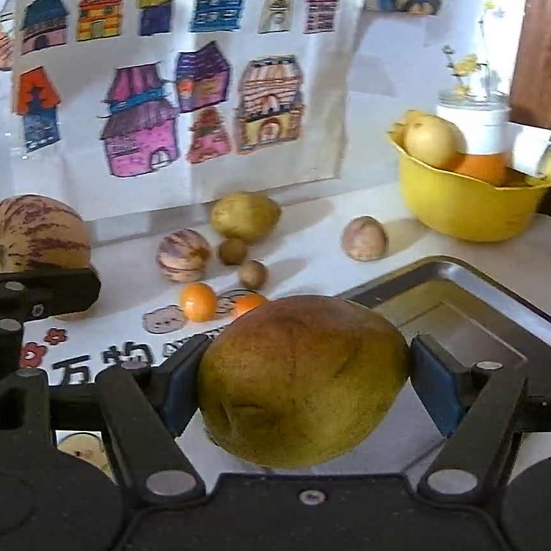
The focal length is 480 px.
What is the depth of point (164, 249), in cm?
42.6
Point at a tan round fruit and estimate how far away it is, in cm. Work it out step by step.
Pixel: (363, 237)
Edge pixels: (341, 239), (388, 239)
Apparent size = 388 - 341 = 47 px
Physical size ≈ 4.9 cm
Depth = focal length · physical size / apparent size = 480 · 4.9 / 47 = 50.0 cm
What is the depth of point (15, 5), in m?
0.296
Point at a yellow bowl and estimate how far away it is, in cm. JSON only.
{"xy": [474, 204], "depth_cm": 48.1}
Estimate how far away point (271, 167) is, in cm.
54.2
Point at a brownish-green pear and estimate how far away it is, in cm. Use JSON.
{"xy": [304, 381], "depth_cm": 10.6}
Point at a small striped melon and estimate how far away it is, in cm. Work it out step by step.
Pixel: (185, 257)
Edge pixels: (173, 281), (193, 230)
Apparent size = √((193 - 173)² + (281 - 230)²) = 55 px
Physical size ≈ 5.1 cm
Depth = focal length · physical size / apparent size = 480 · 5.1 / 55 = 44.5 cm
